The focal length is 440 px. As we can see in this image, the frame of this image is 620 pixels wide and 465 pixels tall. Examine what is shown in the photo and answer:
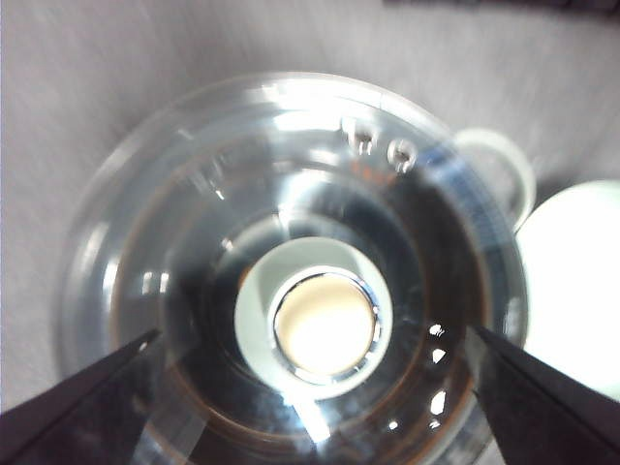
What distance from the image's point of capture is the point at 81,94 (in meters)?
0.365

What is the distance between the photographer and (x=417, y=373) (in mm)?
312

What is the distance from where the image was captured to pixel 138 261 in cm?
25.1

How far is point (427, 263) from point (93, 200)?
220 mm

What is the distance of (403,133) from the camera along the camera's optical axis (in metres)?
0.229

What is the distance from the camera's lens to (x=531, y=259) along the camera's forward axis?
0.396 m

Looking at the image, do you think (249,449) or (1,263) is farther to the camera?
(1,263)

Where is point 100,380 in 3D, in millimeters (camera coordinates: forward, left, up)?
(93, 47, -31)

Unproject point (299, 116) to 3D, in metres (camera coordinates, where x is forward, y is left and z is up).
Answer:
(0.227, 0.012, 0.059)

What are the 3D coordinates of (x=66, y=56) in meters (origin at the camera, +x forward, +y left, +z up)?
(0.367, 0.213, 0.146)

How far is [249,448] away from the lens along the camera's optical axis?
29.7 cm

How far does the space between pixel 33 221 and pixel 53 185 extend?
3.2 centimetres

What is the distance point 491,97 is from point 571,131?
3.26 inches

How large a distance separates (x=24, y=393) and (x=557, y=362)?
0.438 meters

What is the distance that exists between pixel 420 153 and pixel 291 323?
0.119m

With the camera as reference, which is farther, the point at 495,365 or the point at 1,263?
the point at 1,263

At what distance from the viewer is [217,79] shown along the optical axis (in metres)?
0.379

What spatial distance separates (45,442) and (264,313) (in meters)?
0.105

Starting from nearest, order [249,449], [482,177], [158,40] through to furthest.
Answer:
[482,177]
[249,449]
[158,40]

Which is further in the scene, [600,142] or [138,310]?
[600,142]

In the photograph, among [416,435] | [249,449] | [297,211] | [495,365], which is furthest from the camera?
[297,211]

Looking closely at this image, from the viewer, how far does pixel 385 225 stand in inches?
13.14

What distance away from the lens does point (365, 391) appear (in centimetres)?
32.6
